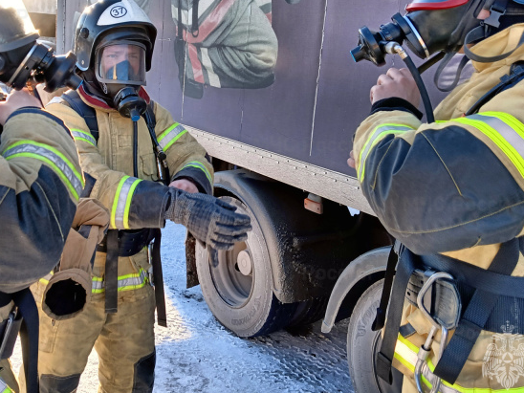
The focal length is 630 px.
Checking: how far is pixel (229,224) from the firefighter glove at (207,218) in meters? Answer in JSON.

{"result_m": 0.05}

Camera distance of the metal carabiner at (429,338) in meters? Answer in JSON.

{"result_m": 1.07}

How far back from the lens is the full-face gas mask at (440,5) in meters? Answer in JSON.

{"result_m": 1.11}

